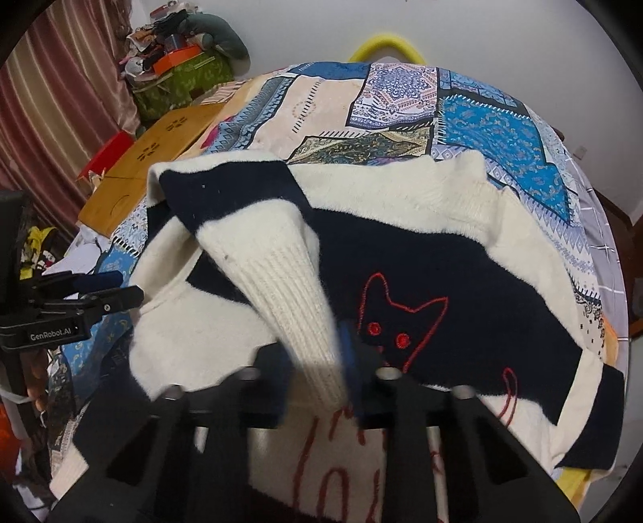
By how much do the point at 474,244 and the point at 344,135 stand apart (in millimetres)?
350

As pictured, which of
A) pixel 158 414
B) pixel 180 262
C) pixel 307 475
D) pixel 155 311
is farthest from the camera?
pixel 180 262

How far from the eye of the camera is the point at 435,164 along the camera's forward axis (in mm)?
201

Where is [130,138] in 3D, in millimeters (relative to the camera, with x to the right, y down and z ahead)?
(-785, -550, 740)

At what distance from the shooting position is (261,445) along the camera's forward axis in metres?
0.100

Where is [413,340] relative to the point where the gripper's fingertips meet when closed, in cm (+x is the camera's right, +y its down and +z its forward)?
(5.8, 0.7, 0.6)

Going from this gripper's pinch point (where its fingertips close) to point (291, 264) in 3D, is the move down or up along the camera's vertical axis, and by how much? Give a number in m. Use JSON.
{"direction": "up", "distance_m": 0.038}

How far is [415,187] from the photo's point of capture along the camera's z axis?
0.188 m

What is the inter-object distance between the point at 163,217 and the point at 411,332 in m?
0.226

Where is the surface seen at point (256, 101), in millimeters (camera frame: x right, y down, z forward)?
(-133, -379, 468)

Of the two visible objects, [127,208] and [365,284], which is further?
[127,208]

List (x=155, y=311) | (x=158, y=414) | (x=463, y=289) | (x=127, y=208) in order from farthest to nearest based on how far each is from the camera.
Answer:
(x=127, y=208)
(x=155, y=311)
(x=463, y=289)
(x=158, y=414)

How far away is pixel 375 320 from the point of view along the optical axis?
0.490 ft

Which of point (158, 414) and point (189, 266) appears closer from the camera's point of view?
point (158, 414)

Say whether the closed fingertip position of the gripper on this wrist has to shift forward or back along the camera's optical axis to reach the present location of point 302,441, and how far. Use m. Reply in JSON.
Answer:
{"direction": "back", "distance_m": 0.025}

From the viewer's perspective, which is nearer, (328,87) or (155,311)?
(155,311)

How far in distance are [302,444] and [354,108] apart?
20.16 inches

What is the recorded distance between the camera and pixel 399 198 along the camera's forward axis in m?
0.187

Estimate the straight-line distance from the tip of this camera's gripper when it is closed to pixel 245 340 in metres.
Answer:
0.050

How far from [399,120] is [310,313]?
16.37 inches

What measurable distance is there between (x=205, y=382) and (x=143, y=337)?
0.245ft

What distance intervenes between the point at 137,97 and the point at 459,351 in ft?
6.461

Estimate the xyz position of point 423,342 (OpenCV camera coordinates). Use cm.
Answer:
(6.5, 4.5, 13.3)

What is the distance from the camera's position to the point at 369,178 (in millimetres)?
206

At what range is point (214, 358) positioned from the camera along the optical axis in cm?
14.1

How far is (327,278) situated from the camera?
169 mm

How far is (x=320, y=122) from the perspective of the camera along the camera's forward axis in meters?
0.435
